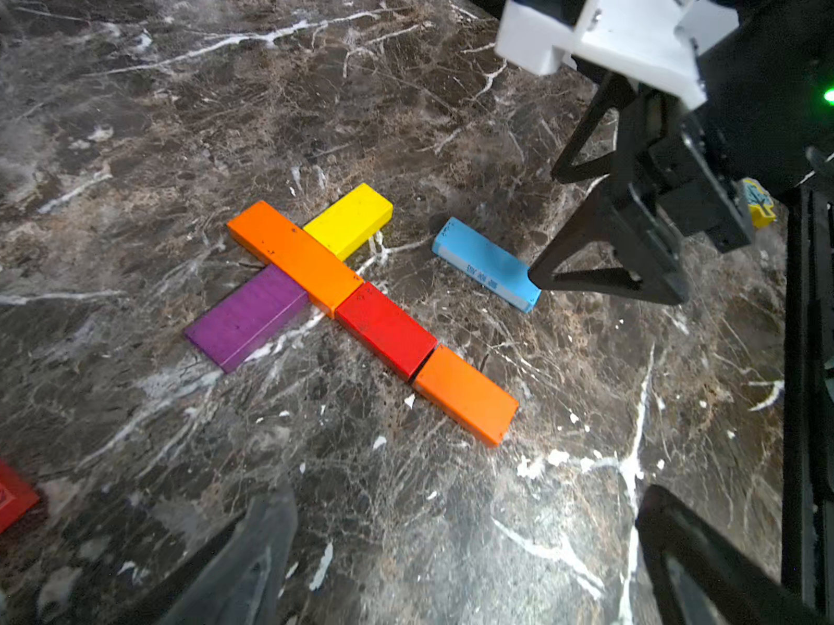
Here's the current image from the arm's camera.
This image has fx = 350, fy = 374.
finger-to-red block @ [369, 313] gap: 144 mm
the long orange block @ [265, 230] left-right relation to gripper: left
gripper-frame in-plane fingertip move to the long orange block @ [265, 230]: 126 mm left; 24 mm up
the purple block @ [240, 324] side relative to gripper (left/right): left
